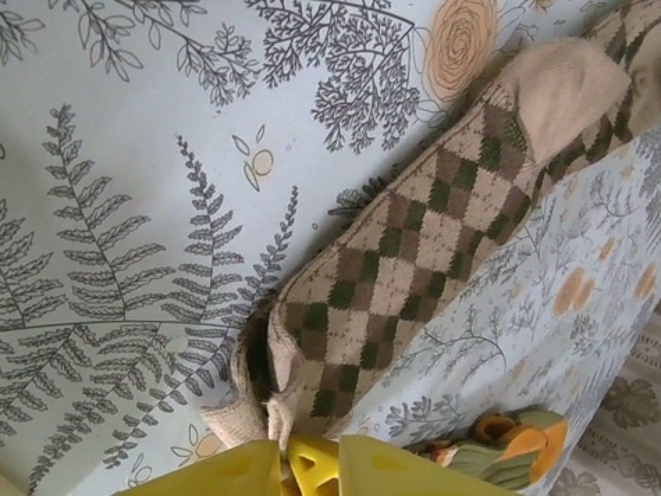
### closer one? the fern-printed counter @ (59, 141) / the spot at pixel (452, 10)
The fern-printed counter @ (59, 141).

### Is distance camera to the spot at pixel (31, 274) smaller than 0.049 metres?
No.

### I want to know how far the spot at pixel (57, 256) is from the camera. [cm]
12.0 centimetres.

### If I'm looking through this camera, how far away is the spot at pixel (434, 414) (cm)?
31.6 centimetres.

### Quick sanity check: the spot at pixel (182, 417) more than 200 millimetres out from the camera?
No.

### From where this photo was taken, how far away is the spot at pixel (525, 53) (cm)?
21.0 centimetres.

